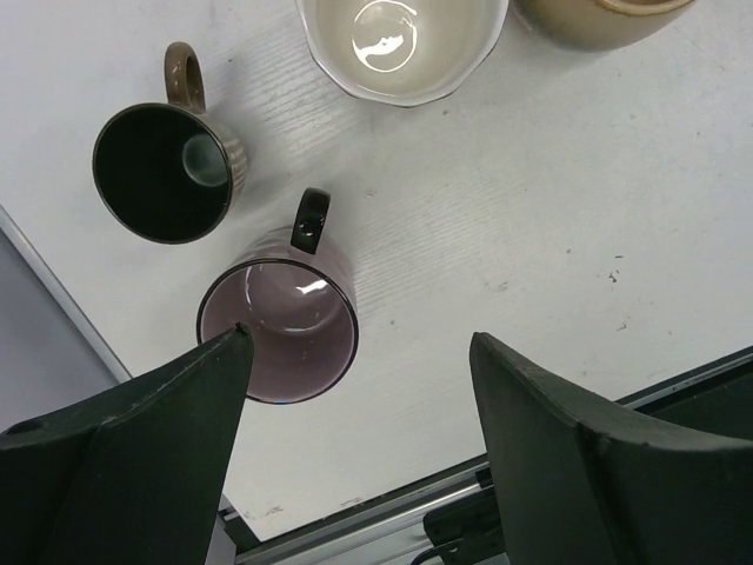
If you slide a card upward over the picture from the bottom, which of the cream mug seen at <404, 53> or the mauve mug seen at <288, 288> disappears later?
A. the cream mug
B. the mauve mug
A
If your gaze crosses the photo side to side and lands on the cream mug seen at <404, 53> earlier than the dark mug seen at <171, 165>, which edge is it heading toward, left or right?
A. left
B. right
A
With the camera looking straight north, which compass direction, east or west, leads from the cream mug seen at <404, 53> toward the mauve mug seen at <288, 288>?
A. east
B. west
B
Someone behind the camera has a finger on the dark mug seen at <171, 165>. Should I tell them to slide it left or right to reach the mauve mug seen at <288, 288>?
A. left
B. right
B
